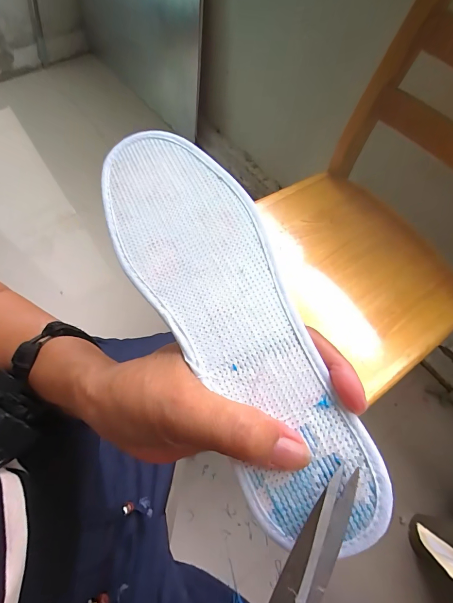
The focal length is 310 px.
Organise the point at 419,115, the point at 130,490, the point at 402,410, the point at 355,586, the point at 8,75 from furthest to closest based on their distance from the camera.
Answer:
the point at 8,75 → the point at 402,410 → the point at 355,586 → the point at 419,115 → the point at 130,490

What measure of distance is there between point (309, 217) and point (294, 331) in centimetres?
53.7

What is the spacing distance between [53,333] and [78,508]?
12.9 centimetres

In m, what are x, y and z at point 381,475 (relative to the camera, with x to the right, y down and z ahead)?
(0.064, 0.072, 0.130)

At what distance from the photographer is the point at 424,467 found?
841mm

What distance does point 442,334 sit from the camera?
0.549 metres

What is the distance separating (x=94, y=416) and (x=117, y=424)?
0.022 metres

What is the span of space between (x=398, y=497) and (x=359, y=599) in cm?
24.5

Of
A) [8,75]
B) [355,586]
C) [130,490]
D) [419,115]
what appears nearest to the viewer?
[130,490]

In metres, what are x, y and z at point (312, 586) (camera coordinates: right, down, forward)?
(0.033, 0.110, 0.121)

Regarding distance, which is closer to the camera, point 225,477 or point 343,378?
point 343,378

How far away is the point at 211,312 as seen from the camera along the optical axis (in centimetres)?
15.8

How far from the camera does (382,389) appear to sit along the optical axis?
49.6 cm

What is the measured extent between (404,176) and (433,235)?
146 mm

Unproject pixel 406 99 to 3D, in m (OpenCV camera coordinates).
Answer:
(0.333, -0.375, 0.582)

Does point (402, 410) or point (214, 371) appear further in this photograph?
point (402, 410)

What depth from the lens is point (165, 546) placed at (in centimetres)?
34.7

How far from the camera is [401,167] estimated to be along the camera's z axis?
0.658m

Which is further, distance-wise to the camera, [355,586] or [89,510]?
[355,586]

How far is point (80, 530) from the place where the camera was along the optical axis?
8.89 inches

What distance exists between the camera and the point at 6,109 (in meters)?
1.682

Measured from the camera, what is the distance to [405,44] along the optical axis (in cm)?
53.3

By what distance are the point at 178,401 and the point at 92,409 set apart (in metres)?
0.057
